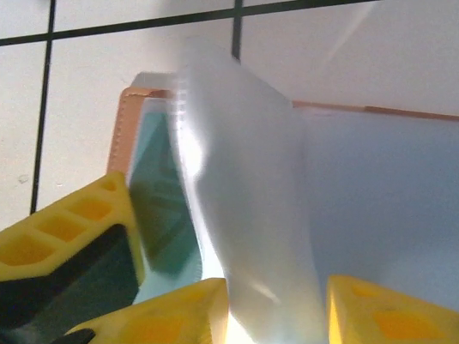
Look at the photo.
To line up with the teal credit card at column 170, row 244, the gripper must shift left.
The along-axis distance from the fingertips to the teal credit card at column 170, row 244 works out to 3.3 cm.
